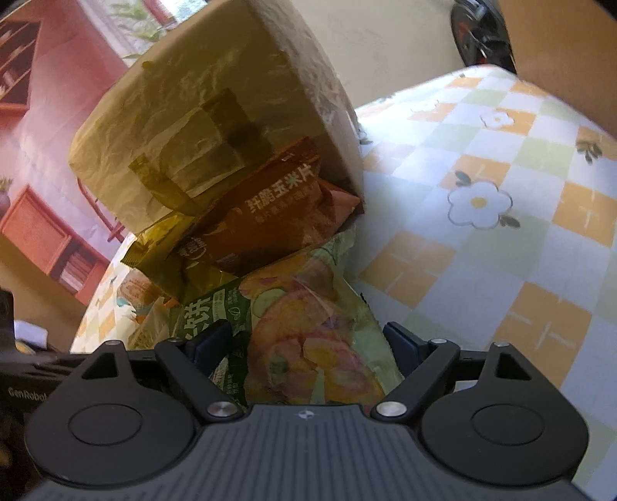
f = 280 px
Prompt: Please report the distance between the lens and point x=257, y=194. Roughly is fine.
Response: About 18 centimeters

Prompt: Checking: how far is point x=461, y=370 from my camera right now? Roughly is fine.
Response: About 8 centimeters

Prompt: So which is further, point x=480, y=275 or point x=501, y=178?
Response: Point x=501, y=178

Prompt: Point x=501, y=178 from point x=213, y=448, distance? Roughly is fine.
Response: About 26 centimeters

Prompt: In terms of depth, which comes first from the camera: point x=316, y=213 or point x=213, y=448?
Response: Point x=213, y=448

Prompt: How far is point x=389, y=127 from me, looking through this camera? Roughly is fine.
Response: About 33 centimeters

